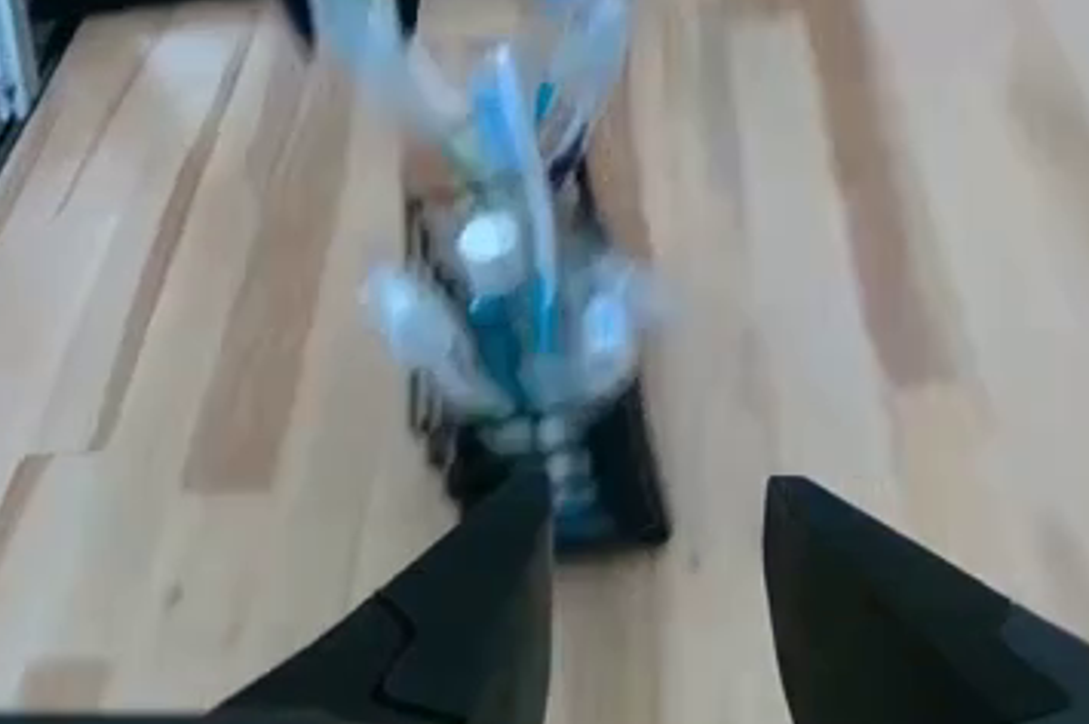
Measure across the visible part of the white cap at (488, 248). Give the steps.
True size ~ 2.6 cm
Opposite edges: (485, 212), (493, 295)
Size in pixels = sqrt((493 - 485)**2 + (295 - 212)**2) = 83 px
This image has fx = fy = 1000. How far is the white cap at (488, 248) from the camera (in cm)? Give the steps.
Depth = focal length * true size / size in pixels = 1000 * 2.6 / 83 = 31.3 cm
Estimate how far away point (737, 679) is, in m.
0.35
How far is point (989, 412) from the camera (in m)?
0.40
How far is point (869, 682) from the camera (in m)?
0.08
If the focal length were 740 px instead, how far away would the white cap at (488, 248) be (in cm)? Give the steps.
Depth = focal length * true size / size in pixels = 740 * 2.6 / 83 = 23.2 cm
